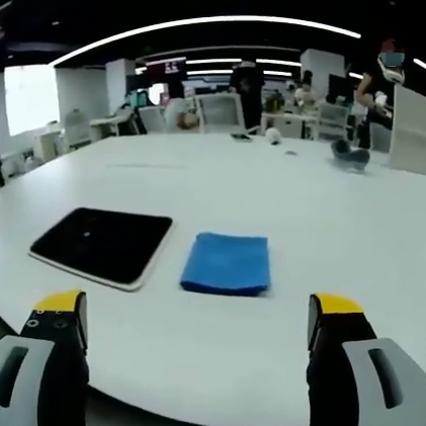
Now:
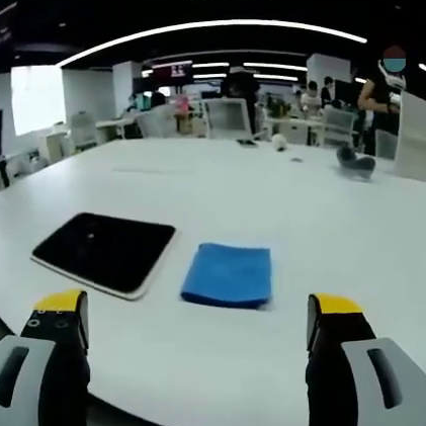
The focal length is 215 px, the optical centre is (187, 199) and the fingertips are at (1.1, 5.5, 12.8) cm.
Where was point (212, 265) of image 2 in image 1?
[211, 254]
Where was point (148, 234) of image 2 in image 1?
[145, 226]
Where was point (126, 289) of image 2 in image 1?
[125, 281]
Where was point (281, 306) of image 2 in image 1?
[280, 293]
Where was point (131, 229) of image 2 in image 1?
[128, 222]
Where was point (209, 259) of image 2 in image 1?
[208, 249]
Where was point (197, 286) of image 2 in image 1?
[196, 275]
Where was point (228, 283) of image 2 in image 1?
[226, 272]
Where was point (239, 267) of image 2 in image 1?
[237, 256]
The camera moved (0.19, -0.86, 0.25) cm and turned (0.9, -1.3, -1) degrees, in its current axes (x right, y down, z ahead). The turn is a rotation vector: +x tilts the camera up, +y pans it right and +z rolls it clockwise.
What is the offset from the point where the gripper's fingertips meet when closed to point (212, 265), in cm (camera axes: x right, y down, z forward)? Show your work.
Same point in image 1: (211, 254)
Lens distortion: small
With the camera's turn undone = (211, 254) rotated by (-0.9, 1.3, 1) degrees = (215, 258)
Shift in y = 258 - 265 = -7 px, too small to triangulate
Depth by eye ≈ 26.1 cm
Right of the camera ≈ 3.2 cm
Down from the camera ≈ 8.3 cm
Offset = (right, down, depth) - fingertips = (3.2, 8.3, 26.1) - (1.1, 5.5, 12.8) = (2.1, 2.8, 13.3) cm
Would the fingertips close on that exact spot? no
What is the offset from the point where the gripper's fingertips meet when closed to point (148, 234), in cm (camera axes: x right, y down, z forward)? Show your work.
Same point in image 1: (145, 226)
Lens distortion: small
With the camera's turn undone = (145, 226) rotated by (-0.9, 1.3, 1) degrees = (149, 229)
Shift in y = 229 - 234 = -5 px, too small to triangulate
Depth by eye ≈ 34.6 cm
Right of the camera = (x - centre x) · depth / focal length = (148 - 187) · 34.6 / 215 = -6.3 cm
Down from the camera = (y - centre y) · depth / focal length = (234 - 199) · 34.6 / 215 = 5.6 cm
Offset = (right, down, depth) - fingertips = (-6.3, 5.6, 34.6) - (1.1, 5.5, 12.8) = (-7.4, 0.1, 21.8) cm
Would the fingertips close on that exact spot? no
